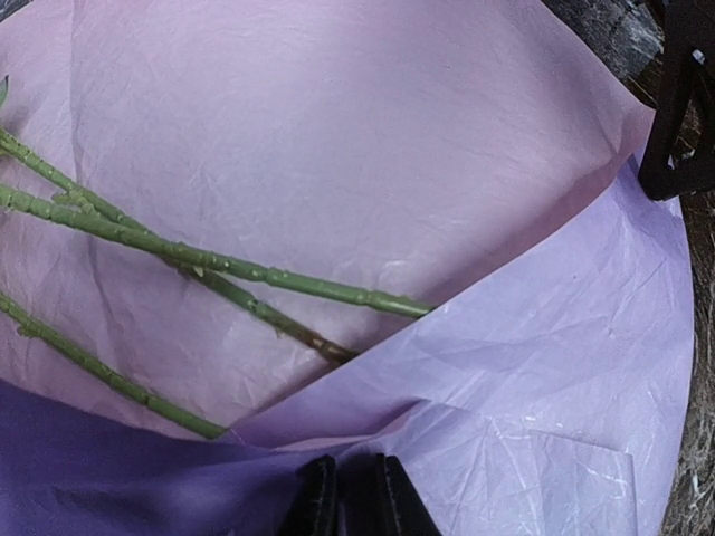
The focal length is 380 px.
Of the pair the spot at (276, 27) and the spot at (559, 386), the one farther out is the spot at (276, 27).
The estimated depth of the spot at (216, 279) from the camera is 4 in.
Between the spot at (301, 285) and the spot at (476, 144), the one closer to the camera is the spot at (301, 285).
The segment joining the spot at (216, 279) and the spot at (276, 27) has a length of 5 in.
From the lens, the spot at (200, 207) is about 5 in away.
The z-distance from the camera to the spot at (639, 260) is 5 in.
